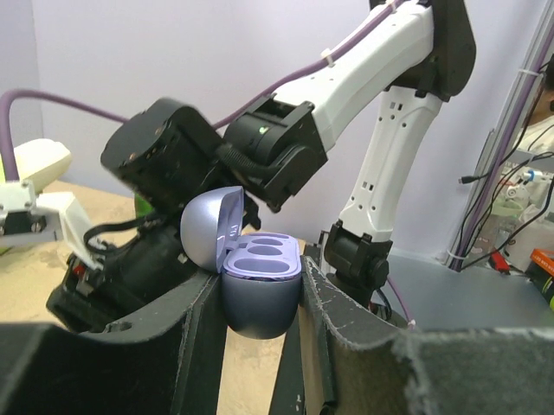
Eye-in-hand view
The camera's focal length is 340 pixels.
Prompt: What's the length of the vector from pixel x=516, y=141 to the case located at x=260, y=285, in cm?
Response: 73.2 centimetres

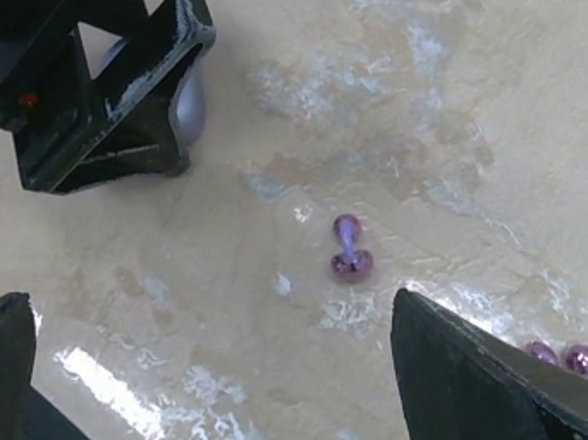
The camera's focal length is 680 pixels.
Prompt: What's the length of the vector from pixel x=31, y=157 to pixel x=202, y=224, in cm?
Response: 9.4 centimetres

